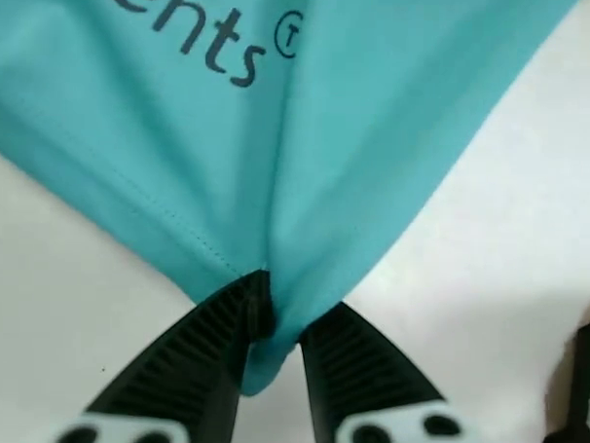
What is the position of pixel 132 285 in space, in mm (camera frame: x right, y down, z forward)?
(-68, 27, 185)

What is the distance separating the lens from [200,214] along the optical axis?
16.0 centimetres

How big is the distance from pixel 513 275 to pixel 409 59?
9.2 cm

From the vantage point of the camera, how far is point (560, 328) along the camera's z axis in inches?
7.09

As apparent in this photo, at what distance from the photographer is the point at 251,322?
11.5 centimetres

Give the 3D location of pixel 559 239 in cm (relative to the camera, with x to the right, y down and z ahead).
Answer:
(9.9, 0.7, 16.5)

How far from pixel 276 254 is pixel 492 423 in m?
0.140

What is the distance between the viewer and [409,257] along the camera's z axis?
172 millimetres

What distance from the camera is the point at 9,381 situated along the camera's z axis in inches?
8.35

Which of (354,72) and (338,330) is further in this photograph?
(354,72)

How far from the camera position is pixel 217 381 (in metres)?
0.090

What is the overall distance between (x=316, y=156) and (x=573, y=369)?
0.147m

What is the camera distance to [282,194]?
0.146m

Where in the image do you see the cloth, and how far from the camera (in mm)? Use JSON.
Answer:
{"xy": [309, 146], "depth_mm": 146}

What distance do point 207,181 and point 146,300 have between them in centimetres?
6.5

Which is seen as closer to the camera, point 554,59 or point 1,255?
point 554,59

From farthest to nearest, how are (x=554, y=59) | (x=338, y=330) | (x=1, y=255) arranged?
(x=1, y=255) > (x=554, y=59) > (x=338, y=330)

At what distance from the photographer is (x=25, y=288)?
0.190m
